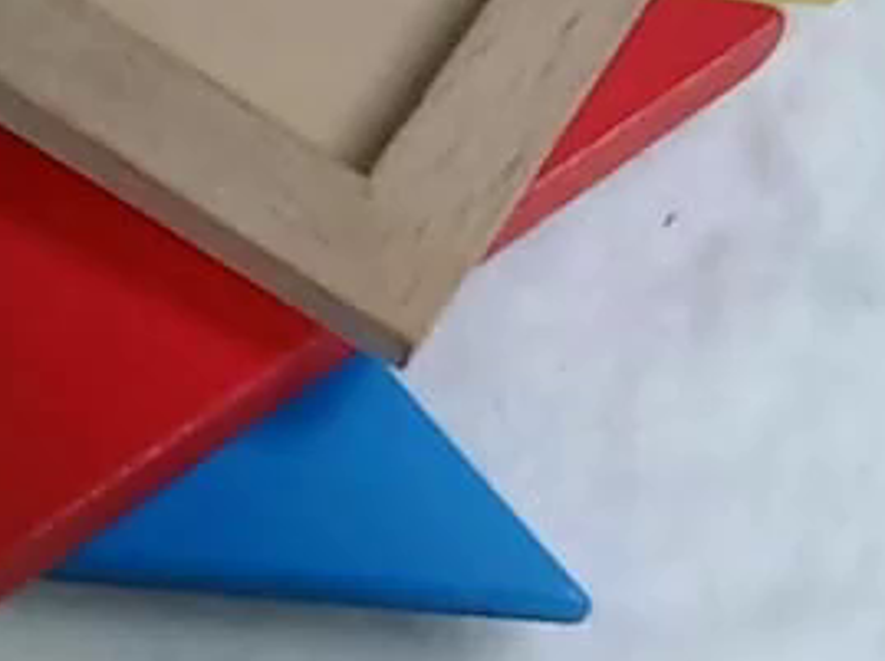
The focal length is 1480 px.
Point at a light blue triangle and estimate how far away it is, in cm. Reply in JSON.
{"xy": [327, 524], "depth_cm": 12.5}
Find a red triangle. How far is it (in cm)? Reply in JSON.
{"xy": [83, 386], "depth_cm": 11.7}
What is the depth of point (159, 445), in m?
0.118
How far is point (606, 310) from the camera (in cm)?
13.4
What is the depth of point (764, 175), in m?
0.138
